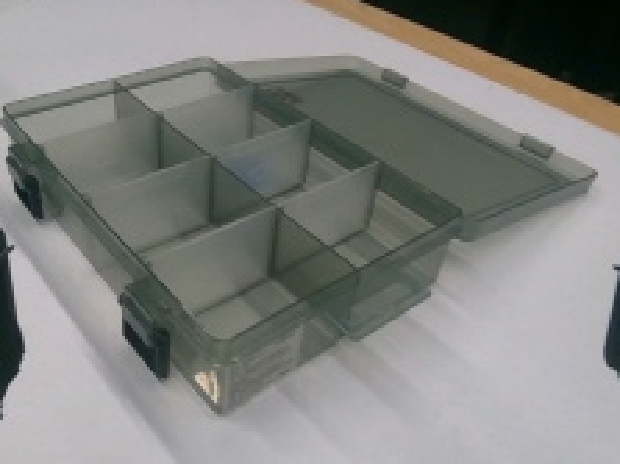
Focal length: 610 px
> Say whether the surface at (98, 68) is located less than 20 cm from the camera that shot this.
no
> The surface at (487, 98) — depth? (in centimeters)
I'd say 46.3 cm.
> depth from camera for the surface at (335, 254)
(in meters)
About 0.235 m from the camera.
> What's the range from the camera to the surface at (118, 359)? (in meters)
Roughly 0.234 m.
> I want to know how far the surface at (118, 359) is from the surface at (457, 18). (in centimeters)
My estimate is 151.0 cm.
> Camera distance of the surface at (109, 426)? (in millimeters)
That's 211 mm.
